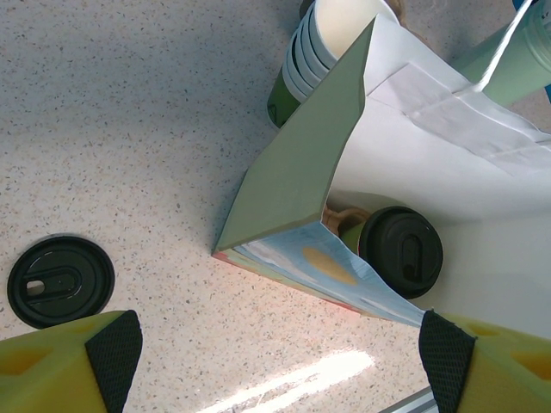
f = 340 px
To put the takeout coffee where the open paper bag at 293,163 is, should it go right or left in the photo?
left
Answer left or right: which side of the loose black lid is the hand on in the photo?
right
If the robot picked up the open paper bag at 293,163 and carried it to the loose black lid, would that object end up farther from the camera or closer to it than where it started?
farther
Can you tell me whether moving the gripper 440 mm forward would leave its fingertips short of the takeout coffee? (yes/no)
no
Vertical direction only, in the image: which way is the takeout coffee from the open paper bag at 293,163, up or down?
down
